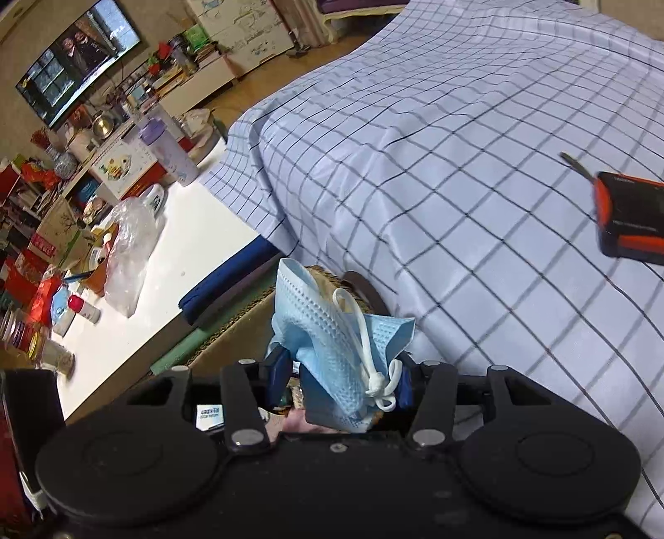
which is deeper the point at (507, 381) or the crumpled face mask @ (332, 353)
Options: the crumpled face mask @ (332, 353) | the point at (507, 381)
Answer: the crumpled face mask @ (332, 353)
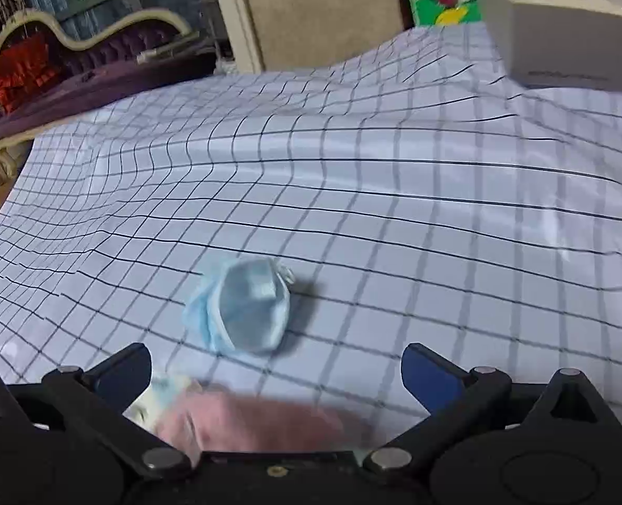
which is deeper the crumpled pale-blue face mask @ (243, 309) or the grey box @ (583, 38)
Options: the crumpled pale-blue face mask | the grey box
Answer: the grey box
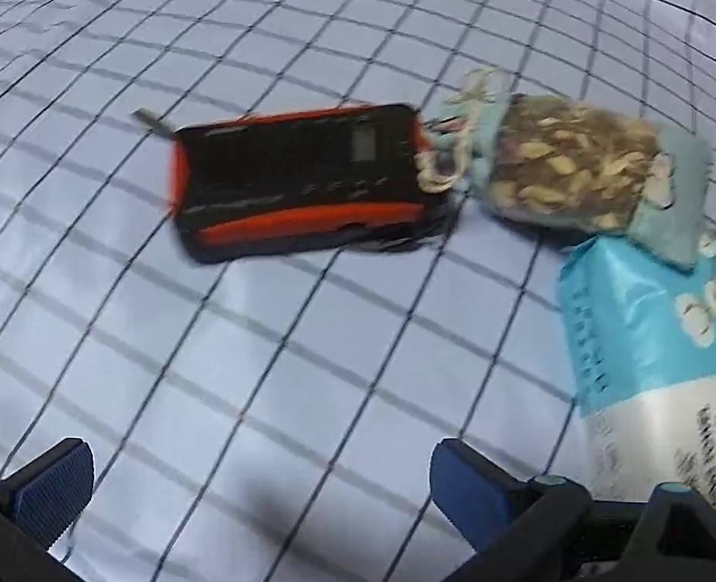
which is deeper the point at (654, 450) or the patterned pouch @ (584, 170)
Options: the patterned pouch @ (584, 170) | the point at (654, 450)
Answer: the patterned pouch @ (584, 170)
